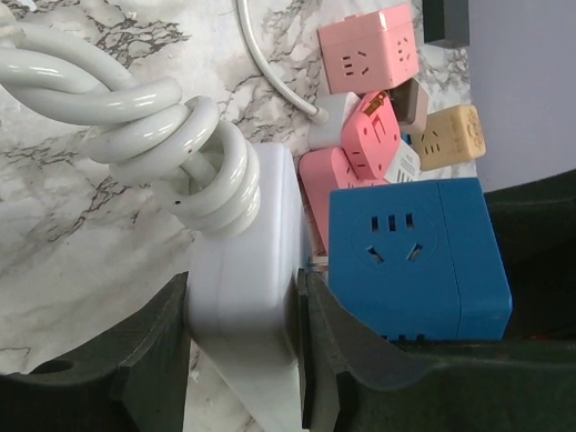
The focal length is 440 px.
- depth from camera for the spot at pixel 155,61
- Somewhere near 24.6 cm.
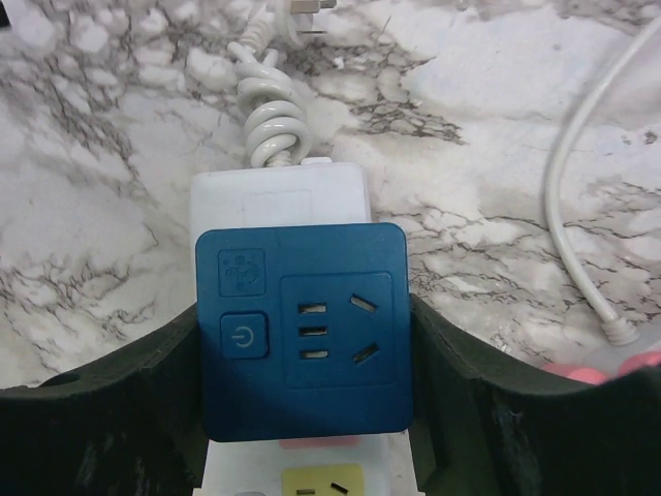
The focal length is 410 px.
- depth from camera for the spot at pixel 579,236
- Somewhere near 22.2 cm.
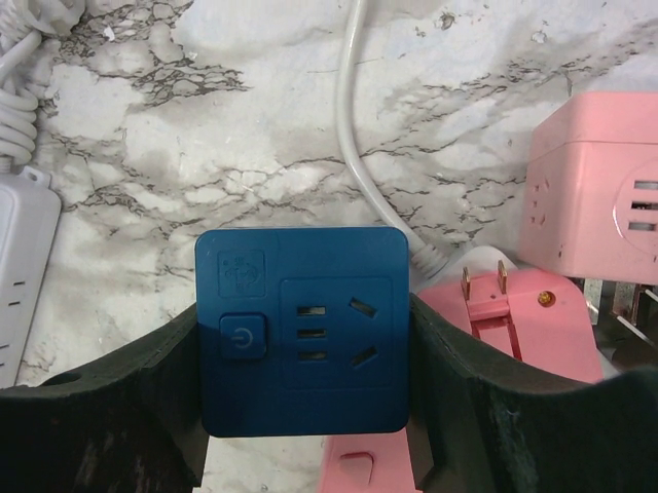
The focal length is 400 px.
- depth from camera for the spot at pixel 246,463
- Somewhere near 22.6 cm.
